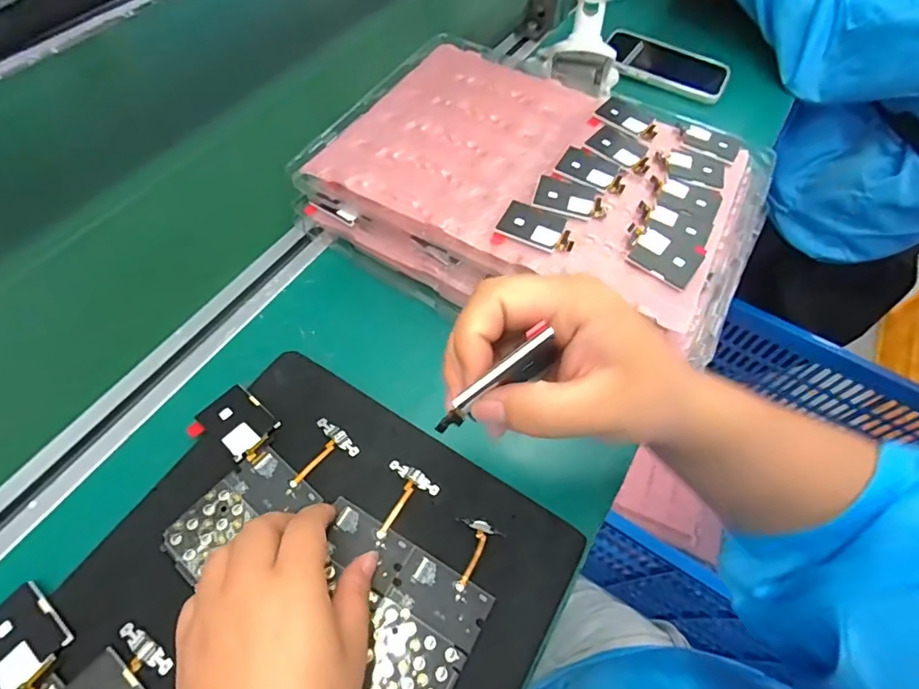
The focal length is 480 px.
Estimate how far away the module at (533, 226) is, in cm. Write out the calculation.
Endpoints: (498, 221), (570, 247)
Actual span ≈ 5.8 cm
Span in pixels = sqrt((570 - 498)^2 + (247 - 221)^2) = 77 px
Depth = focal length * actual span / span in pixels = 480 * 5.8 / 77 = 36.2 cm
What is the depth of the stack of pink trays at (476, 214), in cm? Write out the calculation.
Endpoints: (299, 155), (731, 303)
Actual span ≈ 40.1 cm
Span in pixels = sqrt((731 - 299)^2 + (303 - 155)^2) = 457 px
Depth = focal length * actual span / span in pixels = 480 * 40.1 / 457 = 42.1 cm
